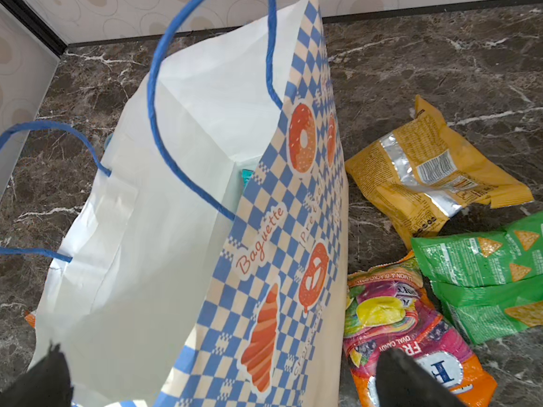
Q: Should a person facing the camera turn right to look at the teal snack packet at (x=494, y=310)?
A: no
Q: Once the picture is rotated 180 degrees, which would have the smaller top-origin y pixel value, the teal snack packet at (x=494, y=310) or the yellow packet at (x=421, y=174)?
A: the teal snack packet
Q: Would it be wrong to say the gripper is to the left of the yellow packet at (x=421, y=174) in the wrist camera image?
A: no
